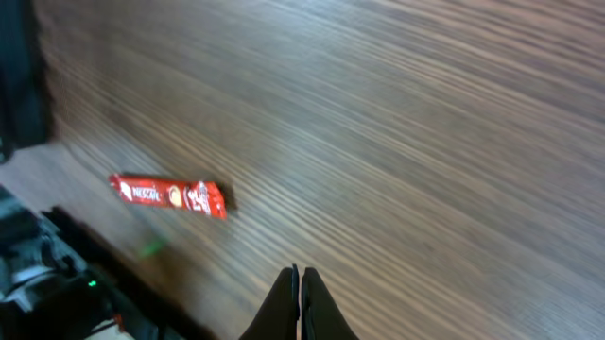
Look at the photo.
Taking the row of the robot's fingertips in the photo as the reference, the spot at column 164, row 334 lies below it.
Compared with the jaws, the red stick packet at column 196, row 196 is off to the left.
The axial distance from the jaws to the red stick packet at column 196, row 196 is 14 cm.
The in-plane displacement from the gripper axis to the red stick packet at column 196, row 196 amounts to 8 cm to the left and 5 cm down.
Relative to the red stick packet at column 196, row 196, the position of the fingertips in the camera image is lower.
